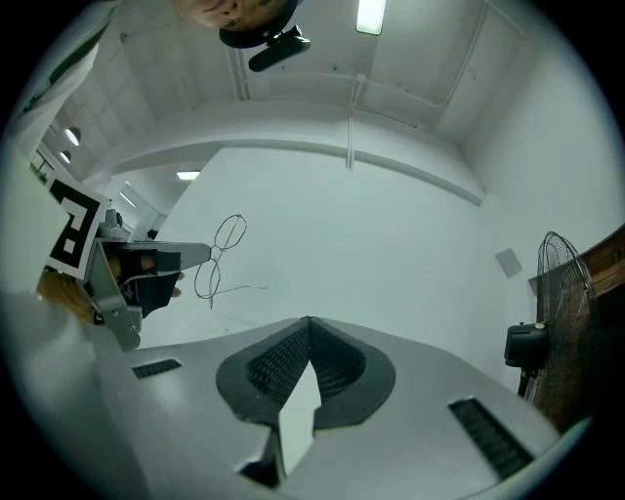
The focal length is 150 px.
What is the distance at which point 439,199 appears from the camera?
0.81 metres

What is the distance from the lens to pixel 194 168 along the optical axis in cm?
116.4

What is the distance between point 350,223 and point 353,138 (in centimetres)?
76.2

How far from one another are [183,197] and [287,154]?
2.374 ft

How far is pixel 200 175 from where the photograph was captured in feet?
2.59

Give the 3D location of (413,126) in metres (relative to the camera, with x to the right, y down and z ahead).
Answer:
(1.140, -1.355, 1.184)

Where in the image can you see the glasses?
(230, 231)

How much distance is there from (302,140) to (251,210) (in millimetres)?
633

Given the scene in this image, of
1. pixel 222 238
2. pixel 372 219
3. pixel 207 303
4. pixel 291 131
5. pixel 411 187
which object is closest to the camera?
pixel 207 303

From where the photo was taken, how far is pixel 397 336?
47.5cm

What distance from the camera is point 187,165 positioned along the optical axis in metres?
1.14

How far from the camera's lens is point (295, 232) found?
64.5cm

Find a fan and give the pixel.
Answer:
(566, 294)

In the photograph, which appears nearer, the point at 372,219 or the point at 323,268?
the point at 323,268

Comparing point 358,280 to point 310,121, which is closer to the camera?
point 358,280

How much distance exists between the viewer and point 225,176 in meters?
0.78

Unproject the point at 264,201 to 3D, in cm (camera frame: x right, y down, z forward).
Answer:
(-24.4, -22.8, 71.0)

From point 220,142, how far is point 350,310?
4.708ft

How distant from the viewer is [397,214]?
720 mm
